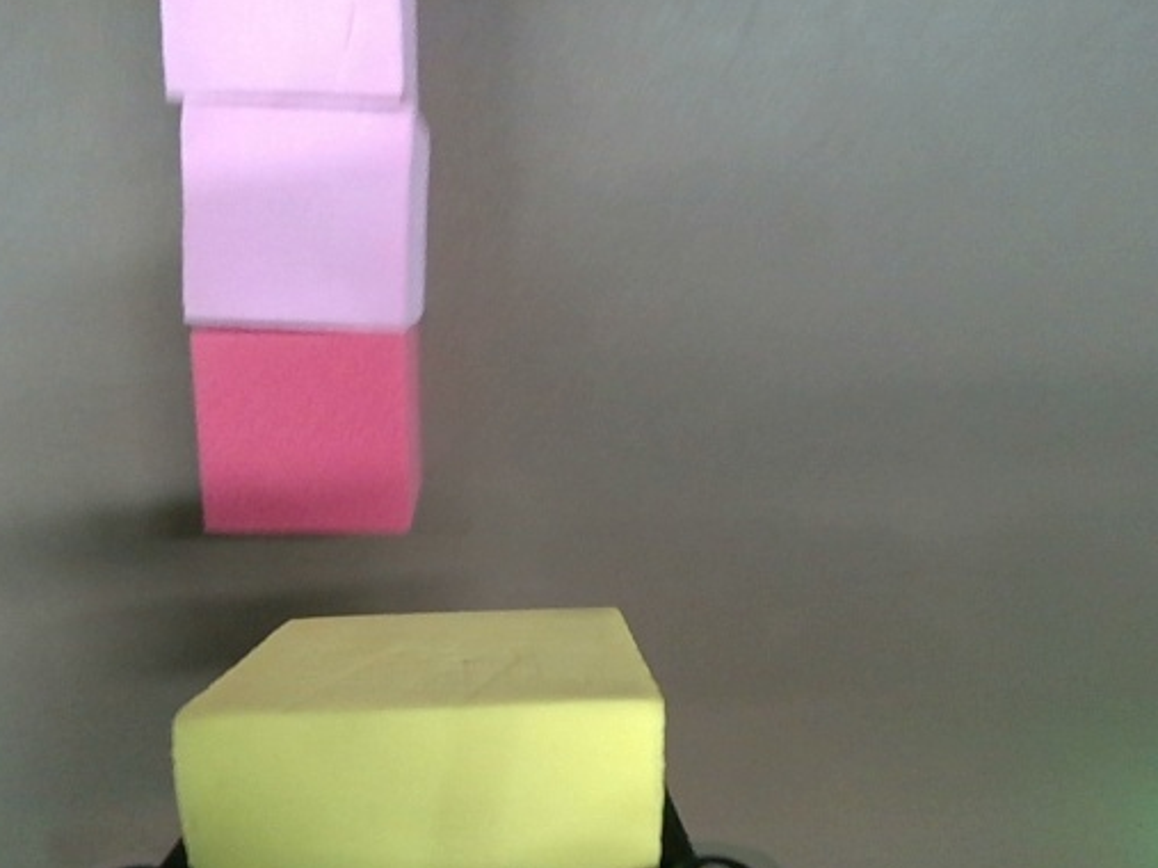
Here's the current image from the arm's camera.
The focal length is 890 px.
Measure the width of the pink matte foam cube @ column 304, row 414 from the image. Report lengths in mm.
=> roughly 62 millimetres
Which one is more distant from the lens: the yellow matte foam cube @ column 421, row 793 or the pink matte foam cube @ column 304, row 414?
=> The pink matte foam cube is deeper.
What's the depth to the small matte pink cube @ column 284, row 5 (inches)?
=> Its depth is about 8.7 inches.
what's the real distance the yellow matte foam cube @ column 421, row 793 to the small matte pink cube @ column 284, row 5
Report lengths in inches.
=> They're about 7.8 inches apart.
